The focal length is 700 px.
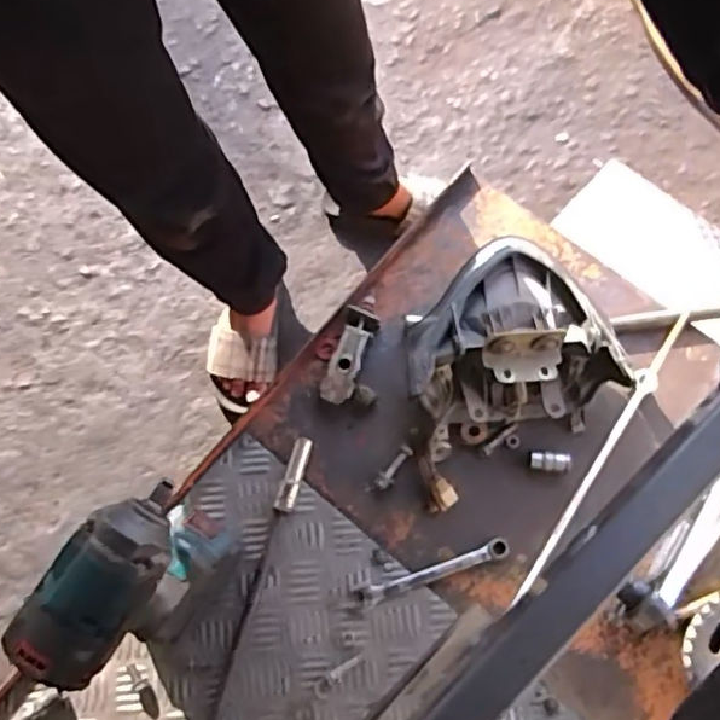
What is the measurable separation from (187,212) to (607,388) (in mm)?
520

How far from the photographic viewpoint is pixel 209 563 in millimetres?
604

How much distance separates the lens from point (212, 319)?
3.921 feet

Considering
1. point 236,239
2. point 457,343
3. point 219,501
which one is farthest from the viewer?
point 236,239

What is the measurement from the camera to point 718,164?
128.3 cm

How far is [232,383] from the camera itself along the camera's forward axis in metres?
1.15

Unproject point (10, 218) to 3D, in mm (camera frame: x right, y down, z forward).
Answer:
(-632, -256, 1271)

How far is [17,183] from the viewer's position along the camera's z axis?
4.294 feet

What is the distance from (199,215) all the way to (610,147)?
81.4cm

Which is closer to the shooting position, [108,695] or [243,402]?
[108,695]

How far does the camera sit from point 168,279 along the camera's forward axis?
122.2cm

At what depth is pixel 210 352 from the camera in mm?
1138

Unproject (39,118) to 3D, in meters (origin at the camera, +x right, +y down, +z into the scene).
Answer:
(-0.321, -0.241, 0.707)

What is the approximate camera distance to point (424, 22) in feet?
4.49

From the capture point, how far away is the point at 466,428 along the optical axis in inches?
27.64

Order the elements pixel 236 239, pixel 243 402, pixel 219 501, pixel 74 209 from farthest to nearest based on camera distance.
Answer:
pixel 74 209, pixel 243 402, pixel 236 239, pixel 219 501

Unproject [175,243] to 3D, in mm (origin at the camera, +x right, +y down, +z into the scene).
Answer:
(-242, -153, 924)

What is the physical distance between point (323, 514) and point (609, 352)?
0.32 metres

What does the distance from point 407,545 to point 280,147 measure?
2.821 ft

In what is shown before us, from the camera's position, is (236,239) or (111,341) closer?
(236,239)

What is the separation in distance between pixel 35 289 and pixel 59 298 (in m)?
0.04

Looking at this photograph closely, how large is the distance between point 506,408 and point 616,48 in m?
1.01

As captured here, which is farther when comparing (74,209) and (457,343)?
(74,209)
